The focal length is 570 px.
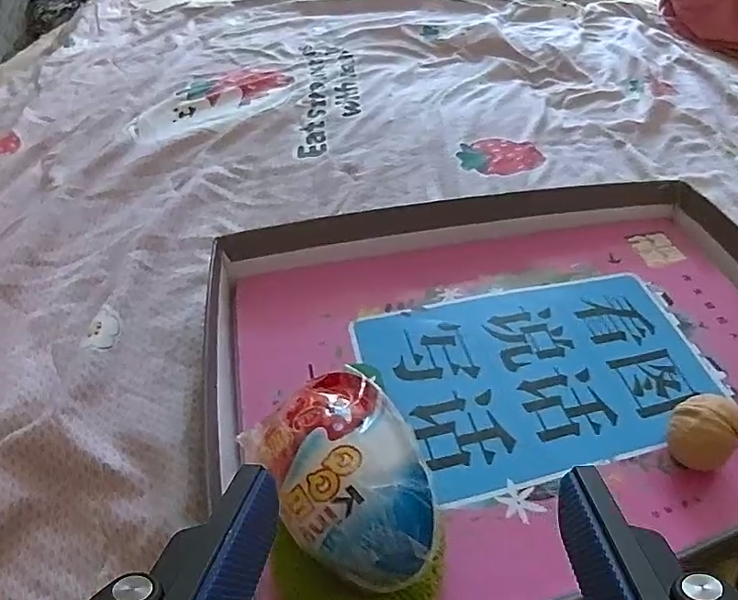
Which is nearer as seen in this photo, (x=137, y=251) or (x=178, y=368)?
(x=178, y=368)

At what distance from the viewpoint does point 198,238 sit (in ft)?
1.136

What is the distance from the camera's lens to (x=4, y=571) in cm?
18.4

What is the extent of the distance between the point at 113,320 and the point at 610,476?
25.4 cm

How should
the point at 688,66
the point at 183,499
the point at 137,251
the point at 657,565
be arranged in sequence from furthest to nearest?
1. the point at 688,66
2. the point at 137,251
3. the point at 183,499
4. the point at 657,565

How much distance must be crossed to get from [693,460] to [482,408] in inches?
3.72

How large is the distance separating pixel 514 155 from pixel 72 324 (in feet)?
1.106

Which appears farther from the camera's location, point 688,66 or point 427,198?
point 688,66

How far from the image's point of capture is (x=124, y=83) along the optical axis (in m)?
0.549

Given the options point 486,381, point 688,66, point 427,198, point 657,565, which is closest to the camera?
point 657,565

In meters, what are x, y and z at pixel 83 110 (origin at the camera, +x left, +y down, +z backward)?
(0.293, -0.193, -0.501)

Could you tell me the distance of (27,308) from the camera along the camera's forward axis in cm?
29.1

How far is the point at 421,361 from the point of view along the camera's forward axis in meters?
0.266

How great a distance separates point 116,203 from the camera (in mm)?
373

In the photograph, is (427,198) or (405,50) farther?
(405,50)

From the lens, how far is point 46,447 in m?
0.219

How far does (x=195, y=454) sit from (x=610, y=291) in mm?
232

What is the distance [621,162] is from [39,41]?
3.292 ft

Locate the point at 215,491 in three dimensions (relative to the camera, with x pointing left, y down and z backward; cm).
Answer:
(5.6, 6.8, -19.1)

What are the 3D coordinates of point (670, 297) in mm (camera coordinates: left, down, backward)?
(-171, -3, -291)

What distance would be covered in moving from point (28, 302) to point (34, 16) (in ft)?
3.416

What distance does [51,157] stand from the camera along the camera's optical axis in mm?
431

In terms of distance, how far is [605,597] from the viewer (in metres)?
0.079
